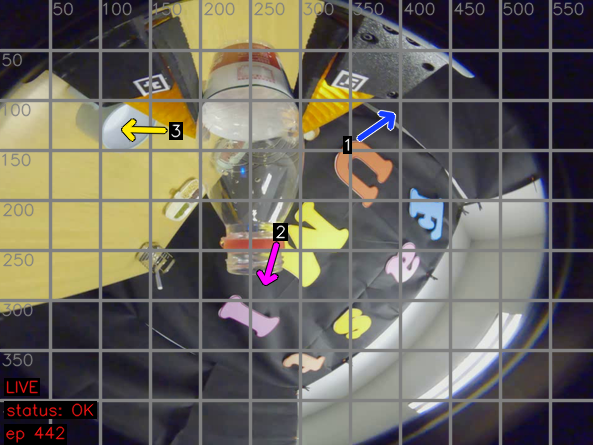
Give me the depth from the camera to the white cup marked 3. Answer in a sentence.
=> It's about 11 centimeters away.
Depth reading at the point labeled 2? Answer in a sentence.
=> It's roughly 85 centimeters from the lens.
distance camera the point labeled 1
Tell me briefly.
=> Roughly 88 centimeters from the viewpoint.
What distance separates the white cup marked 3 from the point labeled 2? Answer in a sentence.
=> I'd say 84 centimeters.
